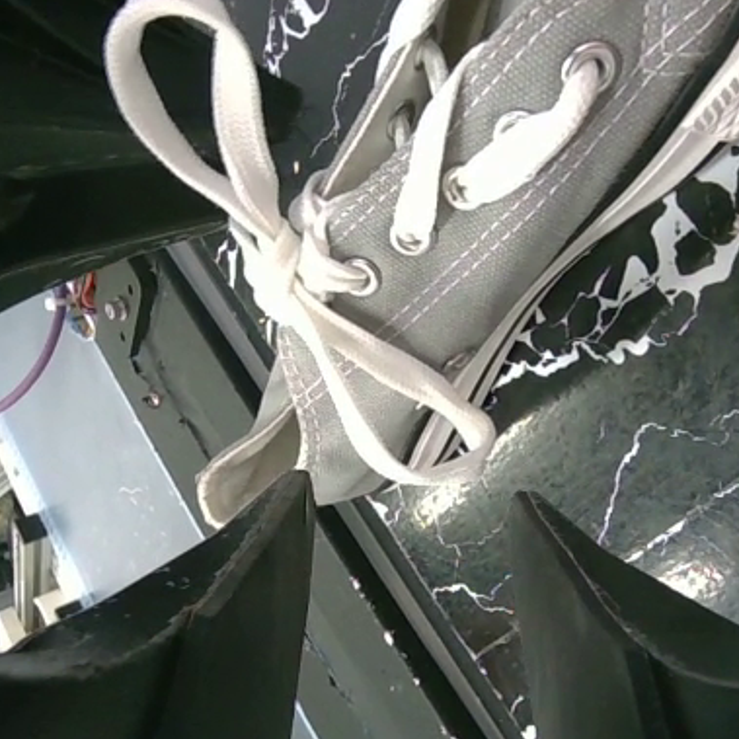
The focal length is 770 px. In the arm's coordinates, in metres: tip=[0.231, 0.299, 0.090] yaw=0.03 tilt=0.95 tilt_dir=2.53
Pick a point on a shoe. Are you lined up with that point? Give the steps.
Shoe: pixel (642, 45)
Going straight down, the gripper lands at: (637, 402)
Gap right in the picture: about 0.021 m
Gap up in the picture: about 0.081 m
Picture right, in the arm's axes = (cos(yaw), sin(yaw)) = (cos(0.03), sin(0.03)) = (1.000, 0.030)
Picture up, in the arm's axes = (-sin(yaw), cos(yaw)) = (-0.030, 1.000)
Move = gap right * picture right + gap up * picture up = 0.021 * (1.000, 0.030) + 0.081 * (-0.030, 1.000) = (0.019, 0.082) m
Target = tip + move = (0.231, 0.299) + (0.019, 0.082) = (0.250, 0.381) m
Length of the move = sqrt(0.019^2 + 0.082^2) = 0.084 m
Lined up (within 0.02 m)? 0.084 >= 0.02, so no
